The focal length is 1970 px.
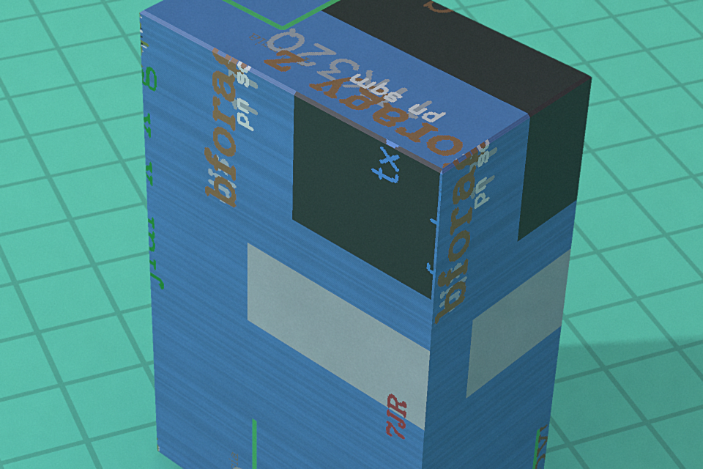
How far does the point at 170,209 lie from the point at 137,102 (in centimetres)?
21.7

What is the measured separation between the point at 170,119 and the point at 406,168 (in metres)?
0.082

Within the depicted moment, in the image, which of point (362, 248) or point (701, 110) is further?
point (701, 110)

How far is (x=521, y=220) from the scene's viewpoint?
0.481 meters

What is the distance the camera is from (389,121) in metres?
0.458

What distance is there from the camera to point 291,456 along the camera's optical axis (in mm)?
537

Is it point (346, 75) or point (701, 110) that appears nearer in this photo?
point (346, 75)

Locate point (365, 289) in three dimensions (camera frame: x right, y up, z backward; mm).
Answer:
(3, -13, -481)

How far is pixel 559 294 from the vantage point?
515 mm

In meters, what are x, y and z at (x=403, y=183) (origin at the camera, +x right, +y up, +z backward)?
(0.012, 0.012, -0.453)

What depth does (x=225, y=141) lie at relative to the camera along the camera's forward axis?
0.494 meters

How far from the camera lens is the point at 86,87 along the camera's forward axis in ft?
2.433

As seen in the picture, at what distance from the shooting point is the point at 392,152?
17.76 inches

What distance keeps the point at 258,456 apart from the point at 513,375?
3.14 inches

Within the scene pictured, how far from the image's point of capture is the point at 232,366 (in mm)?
537

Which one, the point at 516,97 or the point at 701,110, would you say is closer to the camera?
the point at 516,97

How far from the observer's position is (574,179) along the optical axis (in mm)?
493

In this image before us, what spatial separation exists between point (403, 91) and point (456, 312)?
55 millimetres

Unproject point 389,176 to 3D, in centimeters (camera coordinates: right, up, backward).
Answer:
(0.9, 1.3, -45.6)

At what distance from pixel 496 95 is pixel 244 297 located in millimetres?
95

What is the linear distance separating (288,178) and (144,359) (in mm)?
155
